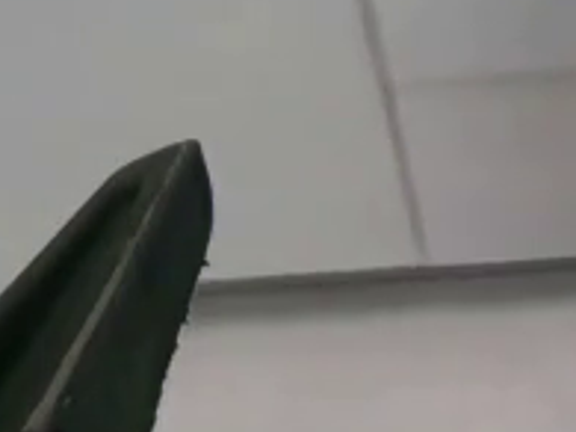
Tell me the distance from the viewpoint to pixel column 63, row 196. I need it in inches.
27.3 inches

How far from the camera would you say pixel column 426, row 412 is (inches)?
29.9 inches

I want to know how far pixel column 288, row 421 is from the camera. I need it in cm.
78.6 centimetres

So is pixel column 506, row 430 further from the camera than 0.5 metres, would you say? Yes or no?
Yes

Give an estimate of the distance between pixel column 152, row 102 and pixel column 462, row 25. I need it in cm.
19.3 centimetres

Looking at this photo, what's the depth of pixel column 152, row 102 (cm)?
60.3 centimetres

